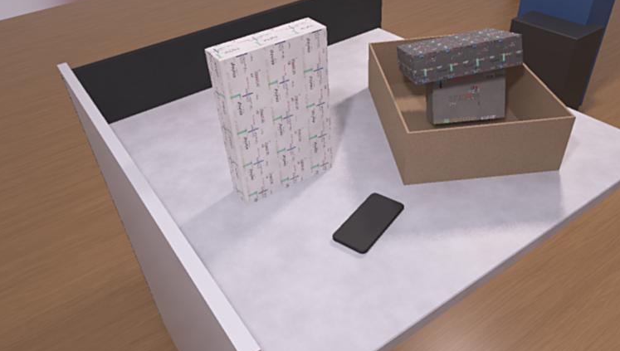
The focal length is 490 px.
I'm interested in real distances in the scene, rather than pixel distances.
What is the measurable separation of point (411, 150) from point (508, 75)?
1.283 feet

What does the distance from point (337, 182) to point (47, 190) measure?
5.977ft

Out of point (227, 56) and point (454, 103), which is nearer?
point (227, 56)

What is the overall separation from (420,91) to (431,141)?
0.366m

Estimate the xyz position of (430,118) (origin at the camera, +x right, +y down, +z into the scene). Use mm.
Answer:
(264, -126, 1077)

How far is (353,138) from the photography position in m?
1.077

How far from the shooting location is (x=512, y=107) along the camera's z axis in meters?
1.110

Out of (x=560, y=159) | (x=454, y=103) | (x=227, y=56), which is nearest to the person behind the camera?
(x=227, y=56)

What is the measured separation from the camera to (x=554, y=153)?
0.921m

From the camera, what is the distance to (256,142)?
0.855m

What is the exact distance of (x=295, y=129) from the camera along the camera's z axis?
35.07 inches

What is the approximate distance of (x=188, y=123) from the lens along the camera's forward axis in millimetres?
1171

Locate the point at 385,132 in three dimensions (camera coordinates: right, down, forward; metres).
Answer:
(0.166, -0.095, 1.075)

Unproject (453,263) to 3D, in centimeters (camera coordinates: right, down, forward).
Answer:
(22.9, 14.0, 78.5)

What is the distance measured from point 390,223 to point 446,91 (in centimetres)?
35.4

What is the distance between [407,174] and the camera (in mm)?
925

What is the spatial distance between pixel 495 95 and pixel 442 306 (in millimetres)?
522

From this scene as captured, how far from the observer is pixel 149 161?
105.7 centimetres

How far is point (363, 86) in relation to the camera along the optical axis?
4.123 feet

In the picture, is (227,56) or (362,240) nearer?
(227,56)

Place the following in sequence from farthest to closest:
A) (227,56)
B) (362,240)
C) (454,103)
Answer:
1. (454,103)
2. (362,240)
3. (227,56)

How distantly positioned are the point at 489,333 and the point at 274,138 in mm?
1074
